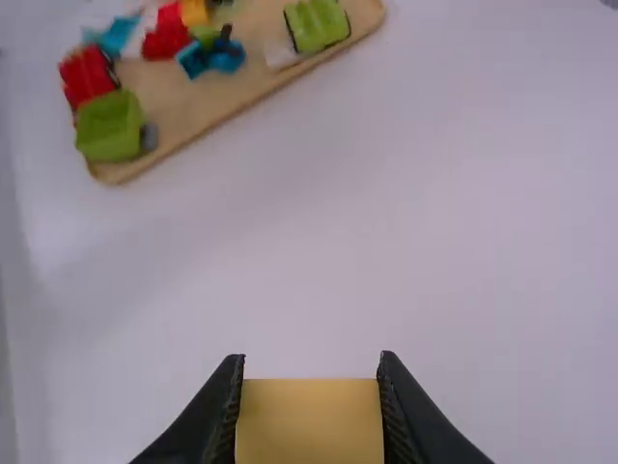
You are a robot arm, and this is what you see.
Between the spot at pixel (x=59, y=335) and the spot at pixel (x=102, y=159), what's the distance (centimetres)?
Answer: Approximately 18.4 centimetres.
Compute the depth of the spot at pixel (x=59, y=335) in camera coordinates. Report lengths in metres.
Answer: Roughly 0.349 metres from the viewpoint.
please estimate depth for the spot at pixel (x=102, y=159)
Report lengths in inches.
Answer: Approximately 15.9 inches.
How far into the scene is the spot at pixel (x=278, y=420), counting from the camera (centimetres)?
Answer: It's about 8.1 centimetres away.
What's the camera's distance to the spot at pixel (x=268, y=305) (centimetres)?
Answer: Somewhere near 31.3 centimetres.
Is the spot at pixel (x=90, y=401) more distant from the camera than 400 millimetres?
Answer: No.
